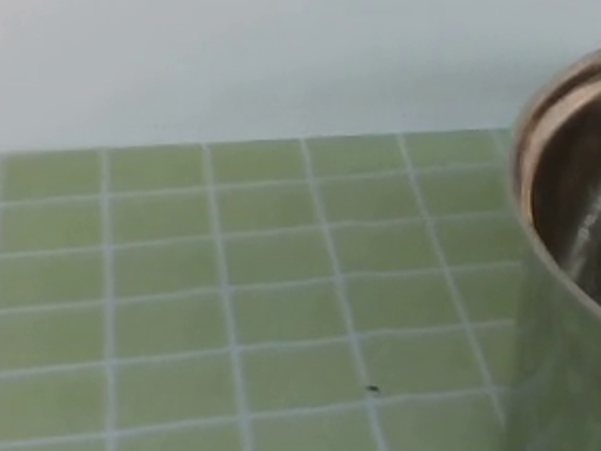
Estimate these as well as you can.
Is the gap between the camera and point [395, 293] smaller than 45 inches? (Y/N)
Answer:
Y.
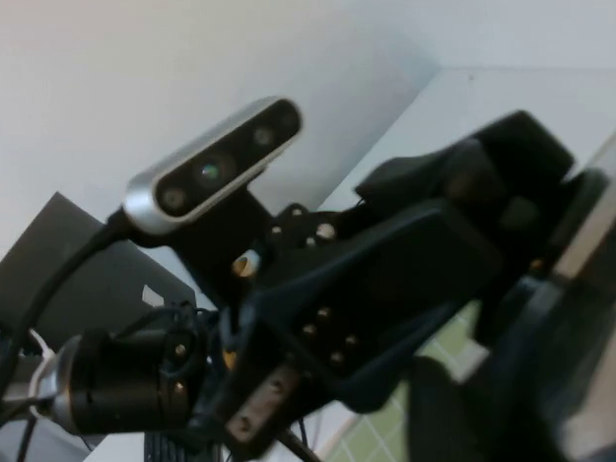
Is the gap between the camera and point [73, 99] smaller than 21 inches? (Y/N)
Answer:
N.
